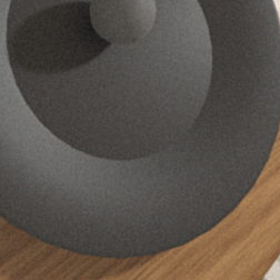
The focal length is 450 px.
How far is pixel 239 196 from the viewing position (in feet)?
1.02

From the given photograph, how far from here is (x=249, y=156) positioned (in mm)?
320

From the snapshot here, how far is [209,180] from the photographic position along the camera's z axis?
305 millimetres

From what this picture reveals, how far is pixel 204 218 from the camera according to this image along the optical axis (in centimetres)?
29.6

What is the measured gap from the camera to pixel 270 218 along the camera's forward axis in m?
0.35

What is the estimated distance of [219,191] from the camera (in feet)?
1.00

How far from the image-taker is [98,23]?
0.26 meters
